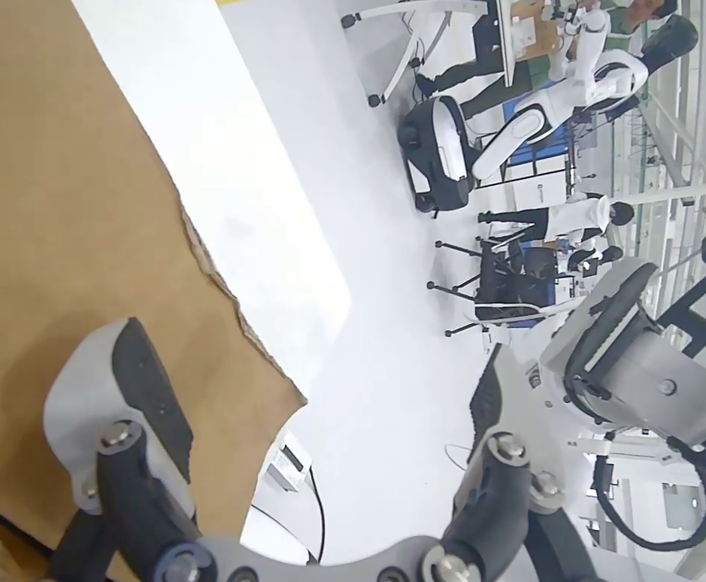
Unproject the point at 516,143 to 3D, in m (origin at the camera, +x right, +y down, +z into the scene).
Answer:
(0.979, -0.883, 2.337)

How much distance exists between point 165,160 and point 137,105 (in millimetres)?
42

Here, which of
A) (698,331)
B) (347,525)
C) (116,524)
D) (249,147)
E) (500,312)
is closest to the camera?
(116,524)

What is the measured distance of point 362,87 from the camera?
205.1 centimetres

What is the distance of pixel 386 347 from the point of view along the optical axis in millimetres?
2086

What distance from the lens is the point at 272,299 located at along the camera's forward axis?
40.2 centimetres

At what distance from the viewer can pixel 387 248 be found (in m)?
2.208

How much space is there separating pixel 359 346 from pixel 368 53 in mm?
1630

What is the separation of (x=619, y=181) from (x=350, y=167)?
713.7 centimetres

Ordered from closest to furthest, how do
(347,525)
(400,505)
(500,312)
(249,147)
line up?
(249,147) < (347,525) < (400,505) < (500,312)

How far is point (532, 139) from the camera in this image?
234.0 cm

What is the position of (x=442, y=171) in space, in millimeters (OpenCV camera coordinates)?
(548, -731, 2364)

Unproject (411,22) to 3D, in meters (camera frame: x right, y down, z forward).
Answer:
(0.398, -1.856, 2.667)

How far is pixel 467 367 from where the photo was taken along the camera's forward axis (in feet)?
10.589

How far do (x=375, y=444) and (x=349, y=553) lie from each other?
0.531m

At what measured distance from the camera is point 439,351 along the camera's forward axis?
273.1 cm

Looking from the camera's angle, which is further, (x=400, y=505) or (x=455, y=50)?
(x=455, y=50)

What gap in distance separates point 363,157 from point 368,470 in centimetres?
164.8

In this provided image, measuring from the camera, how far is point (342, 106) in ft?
6.074

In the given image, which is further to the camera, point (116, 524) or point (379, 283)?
point (379, 283)

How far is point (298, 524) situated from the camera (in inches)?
51.88

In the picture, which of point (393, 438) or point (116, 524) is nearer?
point (116, 524)

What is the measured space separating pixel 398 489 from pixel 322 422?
79.8 cm
